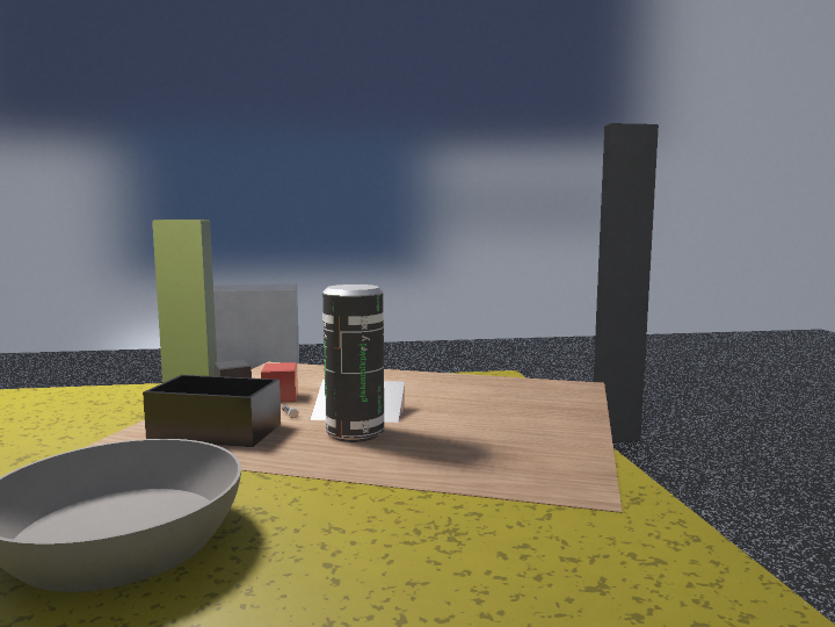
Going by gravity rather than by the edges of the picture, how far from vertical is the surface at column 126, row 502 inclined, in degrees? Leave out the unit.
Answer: 90
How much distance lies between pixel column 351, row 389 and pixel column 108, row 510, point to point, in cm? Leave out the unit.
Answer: 20
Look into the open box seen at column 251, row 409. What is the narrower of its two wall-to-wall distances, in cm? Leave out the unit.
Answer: 6
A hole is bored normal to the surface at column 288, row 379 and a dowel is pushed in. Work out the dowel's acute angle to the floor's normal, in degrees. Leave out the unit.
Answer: 90
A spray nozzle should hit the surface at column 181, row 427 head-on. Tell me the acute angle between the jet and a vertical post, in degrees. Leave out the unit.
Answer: 90
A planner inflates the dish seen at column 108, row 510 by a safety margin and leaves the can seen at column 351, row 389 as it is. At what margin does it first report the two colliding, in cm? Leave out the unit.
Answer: 13
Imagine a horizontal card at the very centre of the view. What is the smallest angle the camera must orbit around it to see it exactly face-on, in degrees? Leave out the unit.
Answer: 81
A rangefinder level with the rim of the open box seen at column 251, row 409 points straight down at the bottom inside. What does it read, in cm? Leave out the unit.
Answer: 4
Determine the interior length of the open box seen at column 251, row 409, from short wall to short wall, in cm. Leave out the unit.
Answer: 9
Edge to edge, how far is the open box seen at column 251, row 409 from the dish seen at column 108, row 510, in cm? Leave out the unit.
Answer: 8
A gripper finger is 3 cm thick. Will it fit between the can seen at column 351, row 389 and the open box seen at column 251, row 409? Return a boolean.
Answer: true
